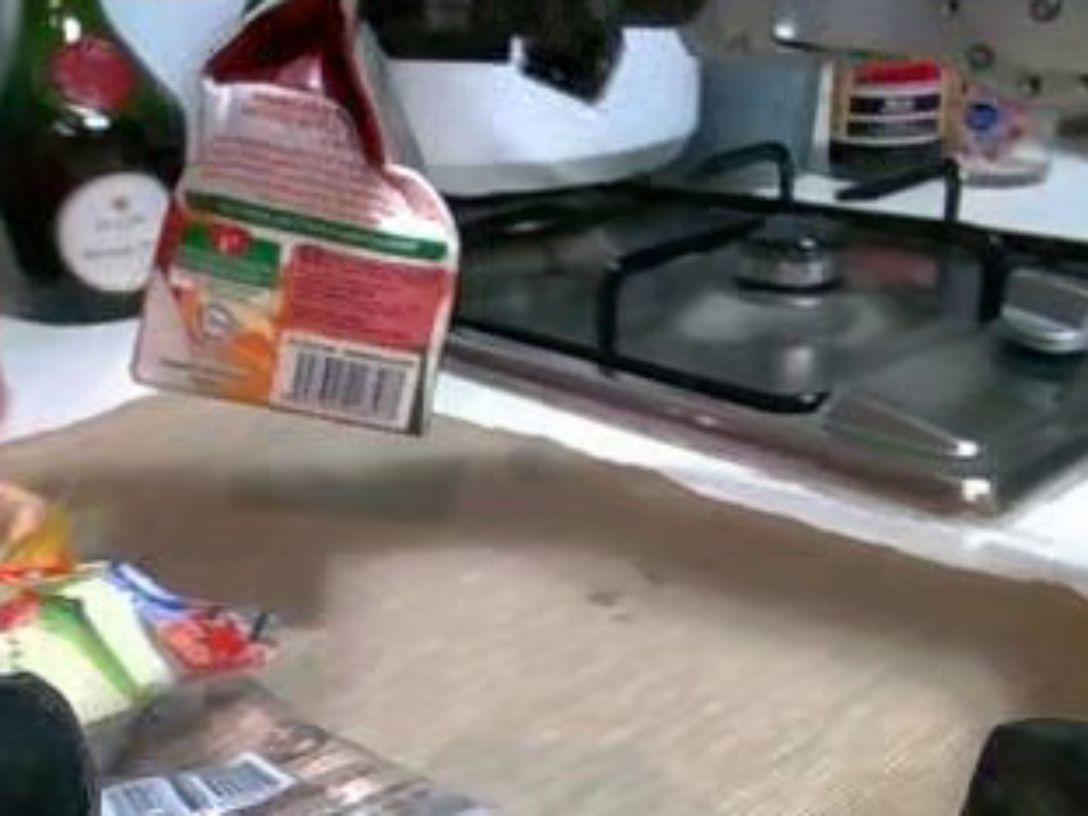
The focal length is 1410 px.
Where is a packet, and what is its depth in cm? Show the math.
Location: (302, 260)
Edge pixels: (276, 410), (356, 26)
Apparent size = sqrt((356 - 276)^2 + (410 - 26)^2) = 392 px
True size: about 7.7 cm
Depth = focal length * true size / apparent size = 1410 * 7.7 / 392 = 27.7 cm
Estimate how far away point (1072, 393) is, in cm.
44.3
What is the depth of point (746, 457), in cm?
44.2
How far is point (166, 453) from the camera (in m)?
0.48
